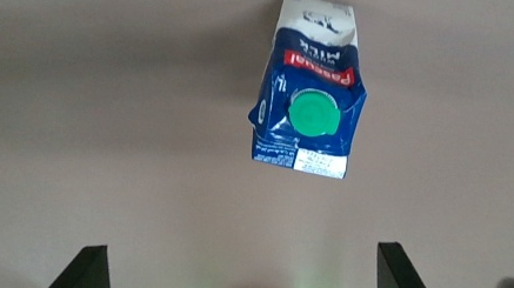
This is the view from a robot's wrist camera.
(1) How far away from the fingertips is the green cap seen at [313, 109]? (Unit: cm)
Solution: 16.3
